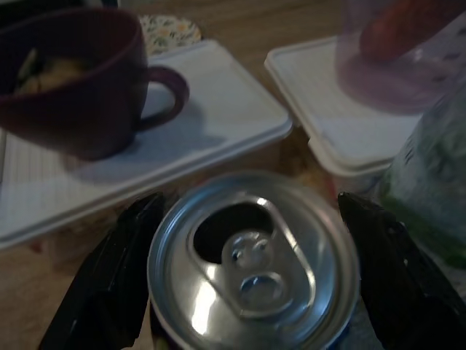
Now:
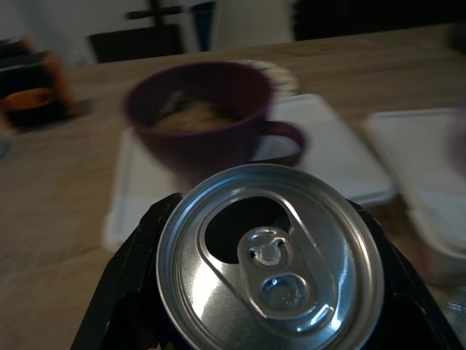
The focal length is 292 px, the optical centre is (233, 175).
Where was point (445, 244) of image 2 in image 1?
[338, 165]
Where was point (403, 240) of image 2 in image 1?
[311, 172]
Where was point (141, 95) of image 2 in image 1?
out of view
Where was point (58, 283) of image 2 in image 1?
out of view
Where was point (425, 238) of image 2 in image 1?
[321, 163]
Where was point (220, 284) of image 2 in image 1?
moved
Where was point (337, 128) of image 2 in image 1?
[234, 71]
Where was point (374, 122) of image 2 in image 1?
[269, 60]
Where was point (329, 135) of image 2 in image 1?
[226, 80]
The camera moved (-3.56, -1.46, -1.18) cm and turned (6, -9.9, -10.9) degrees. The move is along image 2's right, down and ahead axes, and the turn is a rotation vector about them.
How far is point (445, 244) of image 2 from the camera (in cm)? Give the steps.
In image 1: (338, 165)
Lens distortion: small
With the camera's turn undone = (338, 165) rotated by (-6, 9.9, 10.9) degrees = (397, 223)
Disparity in x = 397 - 445 = -48 px
Pixels from centre = 397 - 233 = 164 px
Depth = (focal length * move right - pixels from centre * move ahead) / disparity = (292 * (-3.56) - 164 * (-1.18)) / (-48) = (-1039.52 - (-193.52)) / (-48) = -846 / (-48) = 17.6 cm
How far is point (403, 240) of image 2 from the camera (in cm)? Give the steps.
In image 1: (311, 172)
Lens distortion: small
With the camera's turn undone = (311, 172) rotated by (-6, 9.9, 10.9) degrees = (365, 224)
Disparity in x = 365 - 403 = -38 px
Pixels from centre = 365 - 233 = 132 px
Depth = (focal length * move right - pixels from centre * move ahead) / disparity = (292 * (-3.56) - 132 * (-1.18)) / (-38) = (-1039.52 - (-155.76)) / (-38) = -883.76 / (-38) = 23.3 cm
